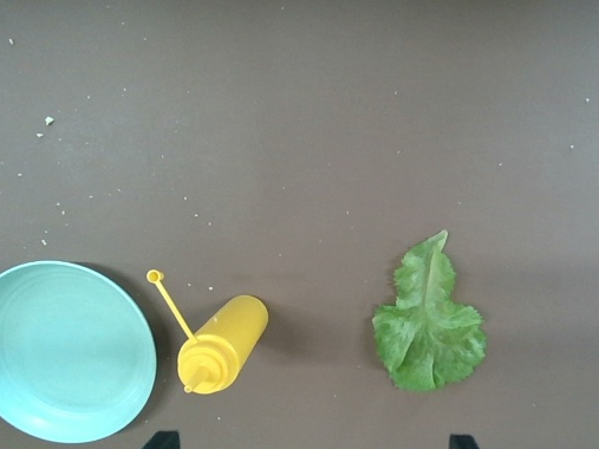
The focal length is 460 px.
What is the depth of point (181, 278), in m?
0.480
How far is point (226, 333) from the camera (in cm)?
36.6
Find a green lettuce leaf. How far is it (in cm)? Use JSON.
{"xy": [429, 336], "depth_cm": 47.8}
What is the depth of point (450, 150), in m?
0.456
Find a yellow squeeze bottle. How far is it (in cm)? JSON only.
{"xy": [213, 353], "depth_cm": 33.9}
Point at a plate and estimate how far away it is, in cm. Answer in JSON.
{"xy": [64, 358], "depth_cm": 49.1}
